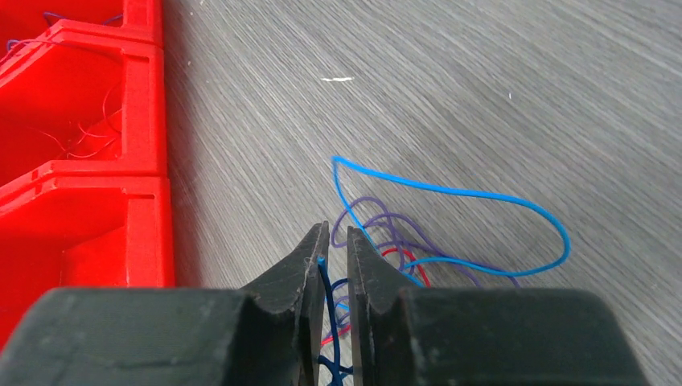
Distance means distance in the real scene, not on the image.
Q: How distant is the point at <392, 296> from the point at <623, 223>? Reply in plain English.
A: About 14.6 centimetres.
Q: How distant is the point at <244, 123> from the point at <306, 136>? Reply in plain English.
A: About 6.0 centimetres.
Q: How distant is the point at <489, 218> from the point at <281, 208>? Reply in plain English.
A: About 13.3 centimetres.
